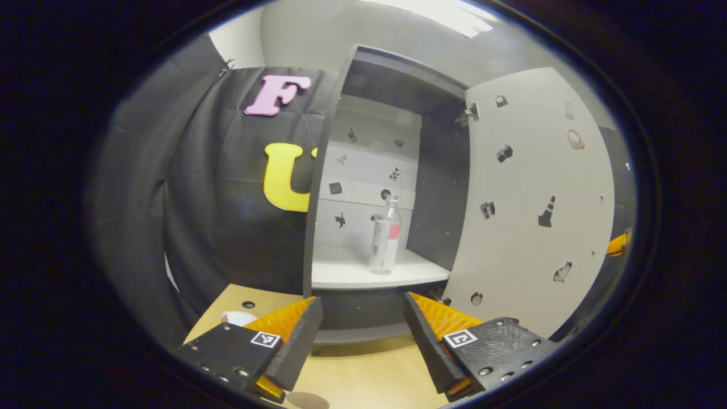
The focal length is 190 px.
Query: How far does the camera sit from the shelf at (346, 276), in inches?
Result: 14.6
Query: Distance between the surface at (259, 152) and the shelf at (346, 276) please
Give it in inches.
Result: 26.4
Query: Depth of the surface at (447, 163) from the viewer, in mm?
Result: 505
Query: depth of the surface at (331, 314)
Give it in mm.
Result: 464
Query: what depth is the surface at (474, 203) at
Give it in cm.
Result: 38.1
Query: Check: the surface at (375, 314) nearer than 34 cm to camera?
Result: No
